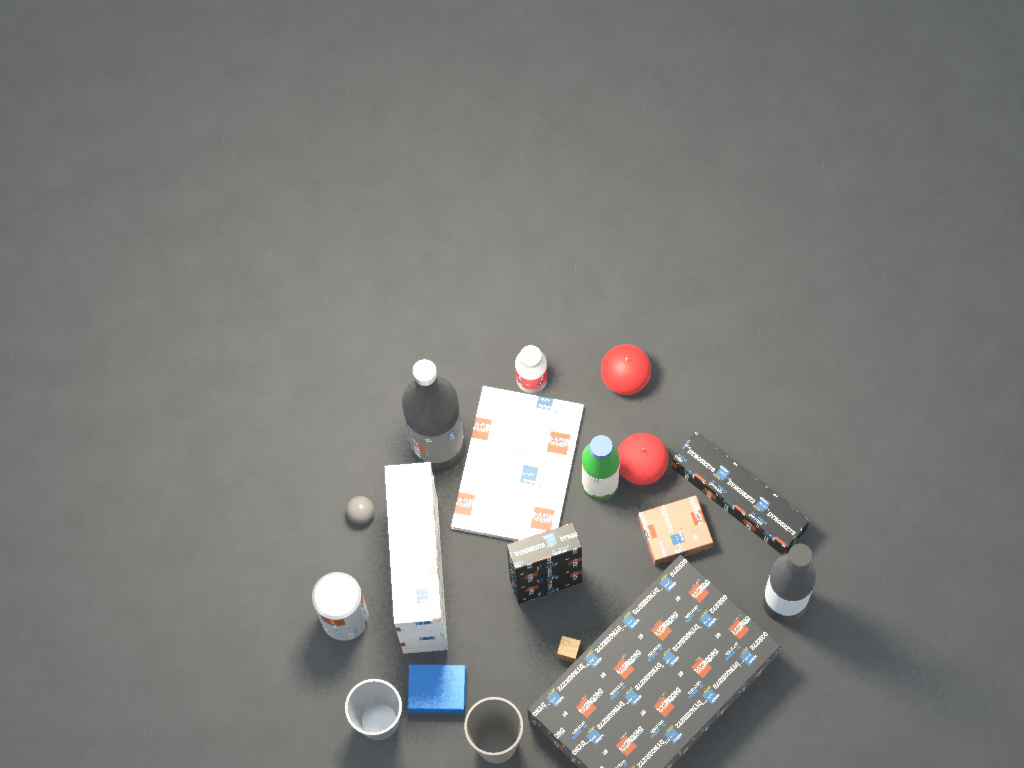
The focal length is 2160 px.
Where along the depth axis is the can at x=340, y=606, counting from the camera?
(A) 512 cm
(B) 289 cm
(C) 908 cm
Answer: B
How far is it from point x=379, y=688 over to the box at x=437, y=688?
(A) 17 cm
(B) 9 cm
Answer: B
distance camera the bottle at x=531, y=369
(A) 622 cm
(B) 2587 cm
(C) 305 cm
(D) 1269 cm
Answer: C
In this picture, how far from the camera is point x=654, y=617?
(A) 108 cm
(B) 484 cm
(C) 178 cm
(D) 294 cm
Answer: D
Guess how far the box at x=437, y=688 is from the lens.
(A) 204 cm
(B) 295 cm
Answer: B
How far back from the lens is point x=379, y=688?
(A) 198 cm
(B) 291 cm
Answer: B
